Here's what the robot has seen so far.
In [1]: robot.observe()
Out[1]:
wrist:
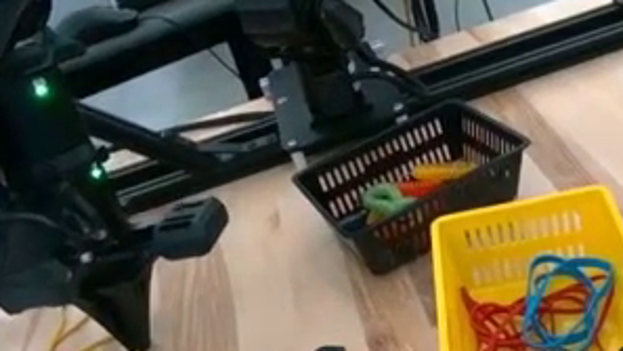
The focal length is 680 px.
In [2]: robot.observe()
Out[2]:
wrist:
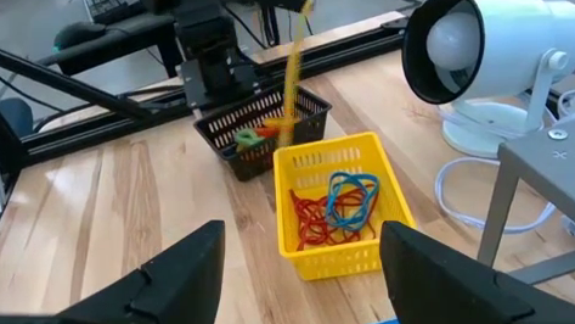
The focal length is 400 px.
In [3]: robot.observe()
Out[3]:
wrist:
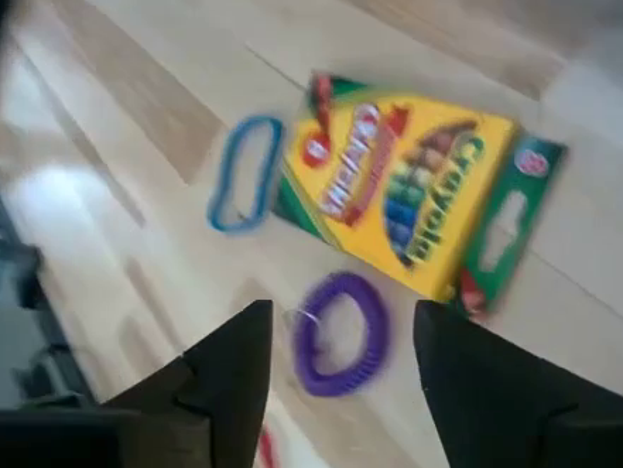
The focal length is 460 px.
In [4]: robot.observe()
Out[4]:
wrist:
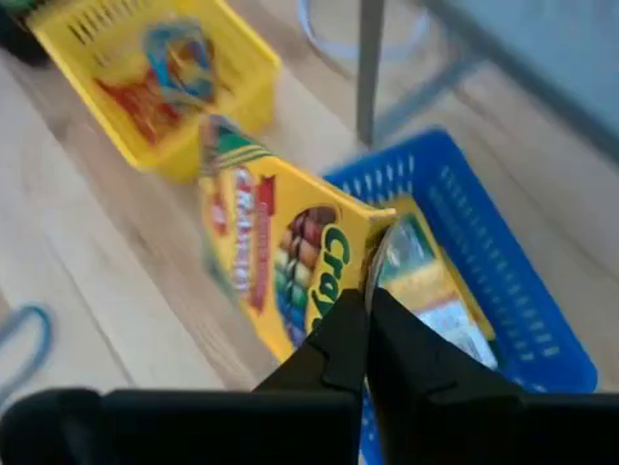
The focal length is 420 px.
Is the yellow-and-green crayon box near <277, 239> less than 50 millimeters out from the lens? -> No
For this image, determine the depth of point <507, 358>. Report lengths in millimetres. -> Around 238 millimeters.
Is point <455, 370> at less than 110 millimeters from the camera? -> Yes
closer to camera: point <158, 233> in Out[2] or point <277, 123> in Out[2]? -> Point <158, 233> in Out[2] is the nearer one.
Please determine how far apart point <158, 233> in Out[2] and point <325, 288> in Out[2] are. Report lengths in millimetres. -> approx 212 millimeters
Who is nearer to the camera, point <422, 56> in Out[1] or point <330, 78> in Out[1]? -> Point <330, 78> in Out[1] is nearer.
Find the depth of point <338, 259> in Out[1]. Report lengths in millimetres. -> Around 536 millimeters.
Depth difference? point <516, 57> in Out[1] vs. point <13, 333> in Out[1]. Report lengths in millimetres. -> Looks like 115 millimeters.
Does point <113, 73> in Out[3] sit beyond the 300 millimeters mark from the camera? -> Yes
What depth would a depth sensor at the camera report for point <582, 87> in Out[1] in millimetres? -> Depth: 644 millimeters.
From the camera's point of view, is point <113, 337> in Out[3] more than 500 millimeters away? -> No
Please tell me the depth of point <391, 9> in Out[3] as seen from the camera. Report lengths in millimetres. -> Roughly 207 millimeters from the viewpoint.
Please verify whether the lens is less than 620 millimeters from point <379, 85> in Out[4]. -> Yes
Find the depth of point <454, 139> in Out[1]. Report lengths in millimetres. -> Estimated at 585 millimeters.
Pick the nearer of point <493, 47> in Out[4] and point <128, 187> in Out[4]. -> Point <493, 47> in Out[4] is in front.
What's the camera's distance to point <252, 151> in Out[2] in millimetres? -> It's roughly 485 millimeters from the lens.
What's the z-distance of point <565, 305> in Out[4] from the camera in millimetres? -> Its depth is about 253 millimeters.
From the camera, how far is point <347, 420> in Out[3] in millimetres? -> I'd say 209 millimeters.
